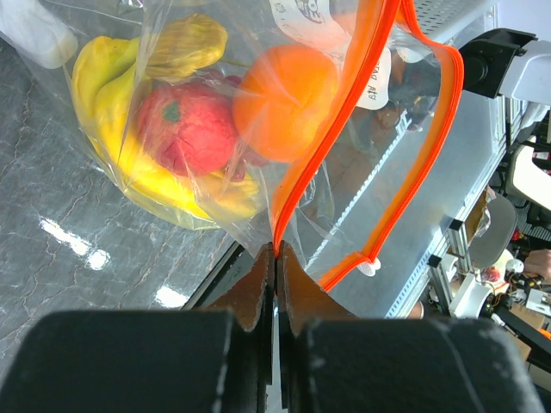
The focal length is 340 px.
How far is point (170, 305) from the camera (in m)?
0.361
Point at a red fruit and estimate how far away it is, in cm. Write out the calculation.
Location: (186, 128)
Opposite edges: (140, 135), (233, 124)
Apparent size = √((233 - 140)² + (135 - 124)²) = 94 px
Real size ≈ 6.0 cm
Distance = focal length · real size / apparent size = 340 · 6.0 / 94 = 21.7 cm
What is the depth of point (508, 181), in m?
2.613
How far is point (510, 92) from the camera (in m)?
0.409
